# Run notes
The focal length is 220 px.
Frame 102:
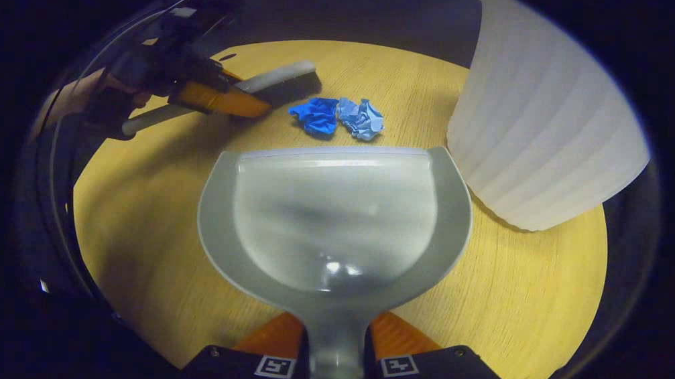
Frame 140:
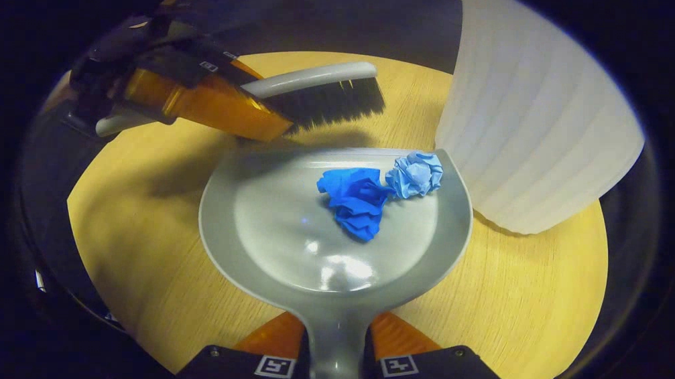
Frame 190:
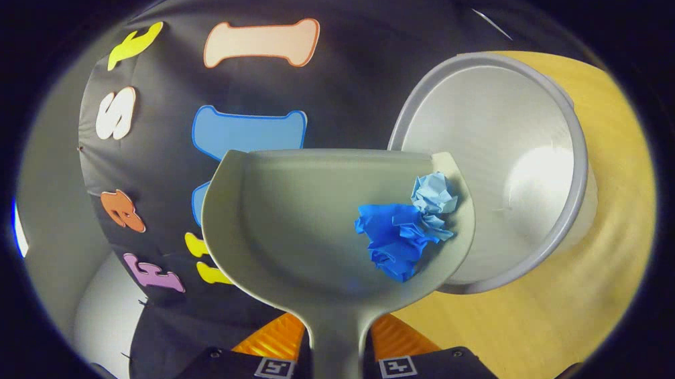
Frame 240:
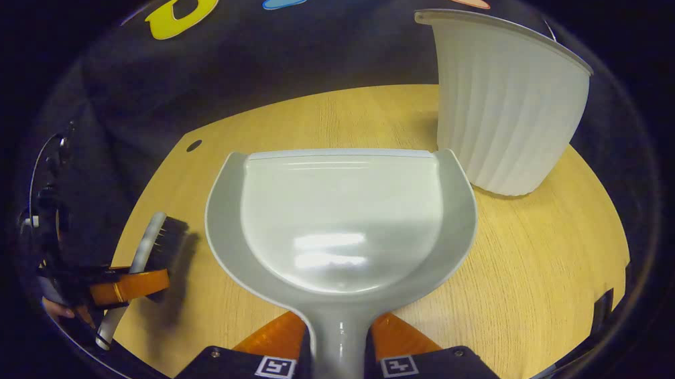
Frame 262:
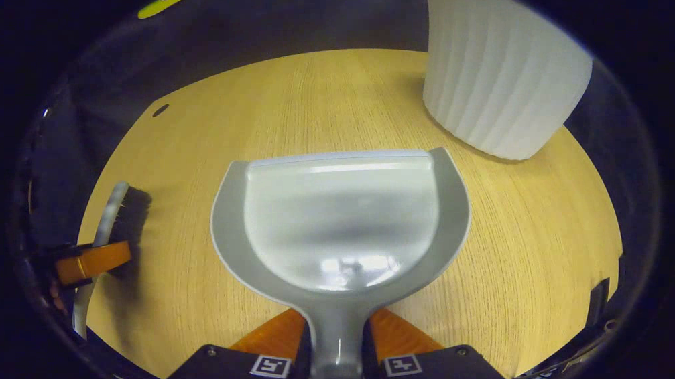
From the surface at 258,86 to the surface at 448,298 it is 37.4 centimetres.
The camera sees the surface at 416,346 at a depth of 7.0 centimetres.
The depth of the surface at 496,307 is 11.2 centimetres.
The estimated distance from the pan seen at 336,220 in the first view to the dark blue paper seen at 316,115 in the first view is 15.3 centimetres.
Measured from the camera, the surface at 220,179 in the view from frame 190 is 16.3 centimetres away.
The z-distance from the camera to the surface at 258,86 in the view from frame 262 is 29.4 centimetres.
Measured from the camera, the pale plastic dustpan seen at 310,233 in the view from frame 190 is 16.0 centimetres away.
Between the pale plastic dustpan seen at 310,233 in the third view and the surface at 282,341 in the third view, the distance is 9.3 centimetres.
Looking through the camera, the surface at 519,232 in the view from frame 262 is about 14.3 centimetres away.
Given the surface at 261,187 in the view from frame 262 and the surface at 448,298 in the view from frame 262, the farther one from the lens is the surface at 261,187 in the view from frame 262.
